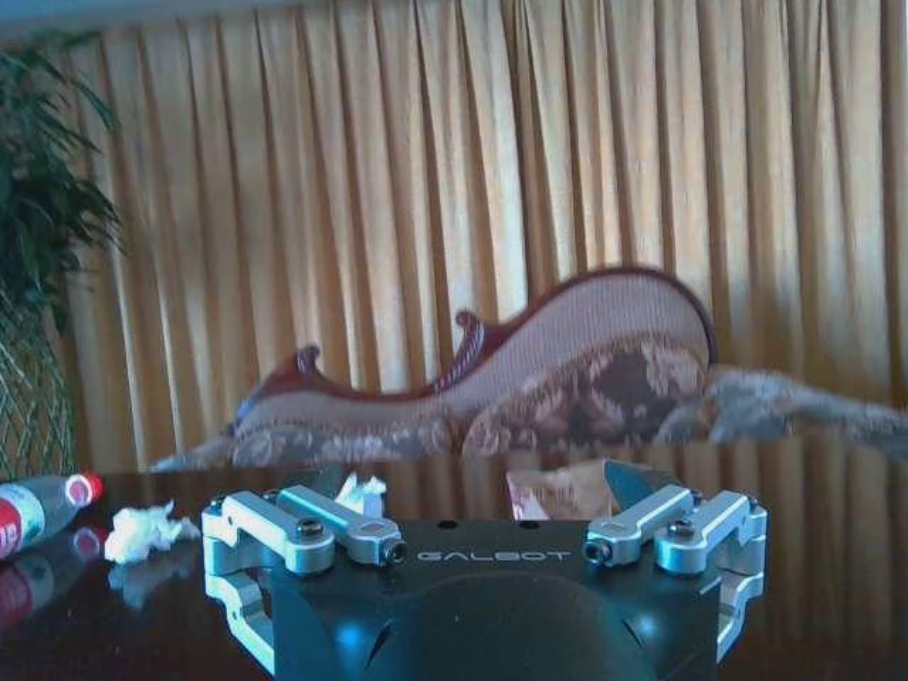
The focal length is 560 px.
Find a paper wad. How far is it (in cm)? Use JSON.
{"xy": [146, 529], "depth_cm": 48.9}
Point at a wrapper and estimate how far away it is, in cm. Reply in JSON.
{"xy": [561, 491], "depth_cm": 42.7}
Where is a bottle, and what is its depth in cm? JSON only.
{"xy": [41, 512], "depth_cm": 52.7}
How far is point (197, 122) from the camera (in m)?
2.478
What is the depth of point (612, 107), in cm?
234.5
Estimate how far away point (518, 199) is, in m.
2.328
